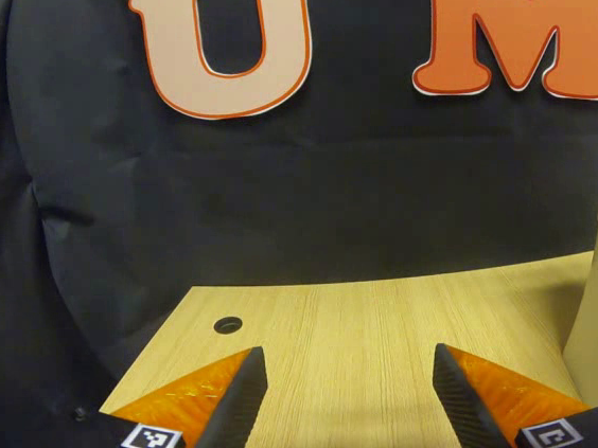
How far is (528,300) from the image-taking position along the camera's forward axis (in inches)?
19.85

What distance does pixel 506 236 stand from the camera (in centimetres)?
56.1

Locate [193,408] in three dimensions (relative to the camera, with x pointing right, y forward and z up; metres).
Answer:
(-0.037, 0.094, -0.069)

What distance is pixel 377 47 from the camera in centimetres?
41.4

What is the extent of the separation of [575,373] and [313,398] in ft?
1.22

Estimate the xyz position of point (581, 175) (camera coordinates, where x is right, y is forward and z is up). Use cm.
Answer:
(52.3, 46.6, 9.9)

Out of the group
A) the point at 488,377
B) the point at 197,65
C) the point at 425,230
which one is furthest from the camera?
the point at 425,230

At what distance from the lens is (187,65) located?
1.507 feet

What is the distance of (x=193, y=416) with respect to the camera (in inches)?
3.49

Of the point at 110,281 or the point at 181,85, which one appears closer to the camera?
the point at 181,85

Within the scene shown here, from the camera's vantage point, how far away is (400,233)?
1.917 ft

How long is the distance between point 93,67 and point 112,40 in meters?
0.06

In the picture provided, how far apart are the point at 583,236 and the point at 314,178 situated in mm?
588

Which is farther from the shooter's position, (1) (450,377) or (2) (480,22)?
(2) (480,22)

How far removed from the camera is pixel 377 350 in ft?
1.60

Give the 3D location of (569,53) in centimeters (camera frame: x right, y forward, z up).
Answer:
(41.9, 34.1, 30.8)

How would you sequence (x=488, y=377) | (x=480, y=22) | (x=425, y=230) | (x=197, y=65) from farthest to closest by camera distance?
(x=425, y=230), (x=197, y=65), (x=480, y=22), (x=488, y=377)

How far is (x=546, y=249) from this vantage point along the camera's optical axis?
565 mm

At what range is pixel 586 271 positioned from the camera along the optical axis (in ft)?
1.68

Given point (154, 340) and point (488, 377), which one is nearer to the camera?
point (488, 377)

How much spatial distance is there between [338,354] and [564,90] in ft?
2.01

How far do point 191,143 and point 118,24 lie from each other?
0.976 feet

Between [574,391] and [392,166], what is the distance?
1.593 ft
